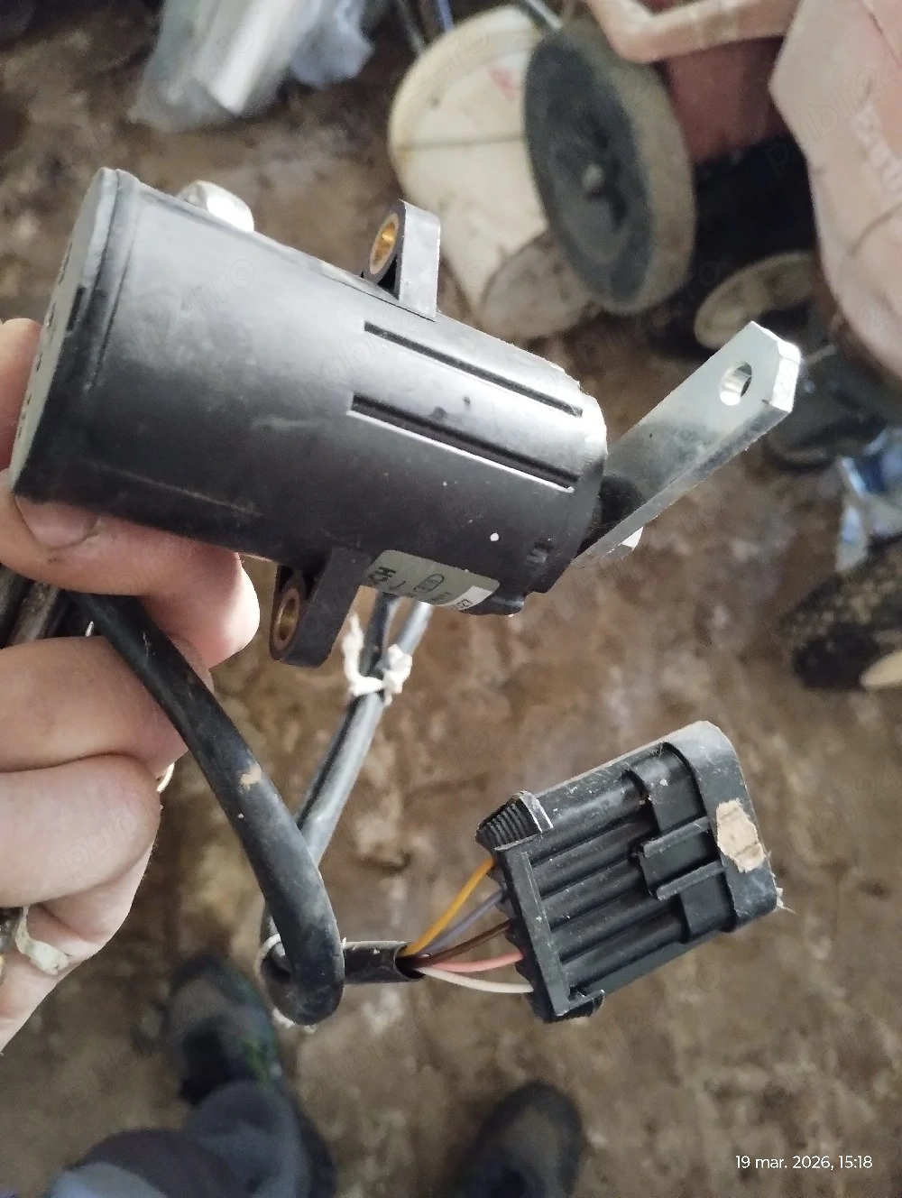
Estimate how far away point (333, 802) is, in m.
0.246
